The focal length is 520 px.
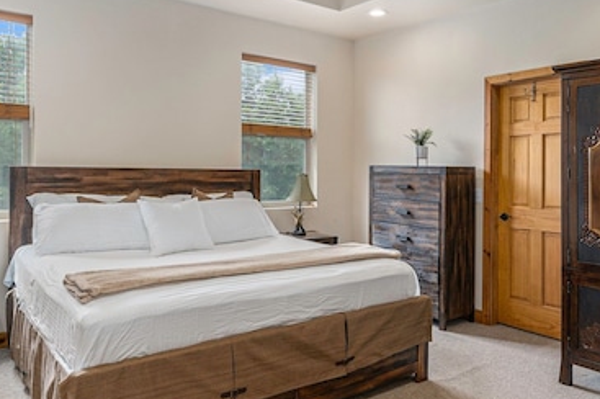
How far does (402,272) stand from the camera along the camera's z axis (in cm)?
310

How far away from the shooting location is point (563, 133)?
309cm

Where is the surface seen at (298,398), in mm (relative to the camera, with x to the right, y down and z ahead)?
(2, 983, 2658)

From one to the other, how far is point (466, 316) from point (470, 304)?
0.35 feet

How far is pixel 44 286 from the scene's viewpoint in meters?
2.66

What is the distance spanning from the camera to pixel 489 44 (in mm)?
4200

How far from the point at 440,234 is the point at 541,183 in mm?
895

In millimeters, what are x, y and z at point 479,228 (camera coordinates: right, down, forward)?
(1559, 242, 4388)

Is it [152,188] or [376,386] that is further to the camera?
[152,188]

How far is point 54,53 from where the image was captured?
12.9ft

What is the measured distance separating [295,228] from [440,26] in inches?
92.0

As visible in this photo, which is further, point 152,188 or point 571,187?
point 152,188

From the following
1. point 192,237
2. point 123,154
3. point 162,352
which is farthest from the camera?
point 123,154

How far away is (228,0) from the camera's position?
433 centimetres

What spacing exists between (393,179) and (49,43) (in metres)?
2.91

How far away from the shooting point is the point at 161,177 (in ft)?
14.2

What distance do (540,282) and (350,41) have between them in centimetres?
313

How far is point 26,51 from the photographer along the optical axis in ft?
12.8

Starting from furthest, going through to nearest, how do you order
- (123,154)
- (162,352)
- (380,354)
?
(123,154)
(380,354)
(162,352)

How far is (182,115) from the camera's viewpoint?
14.9ft

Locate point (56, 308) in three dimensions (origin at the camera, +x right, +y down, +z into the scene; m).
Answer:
(-1.06, 0.47, 2.42)

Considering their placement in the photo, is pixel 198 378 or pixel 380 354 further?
pixel 380 354

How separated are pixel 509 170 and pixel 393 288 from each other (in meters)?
1.89
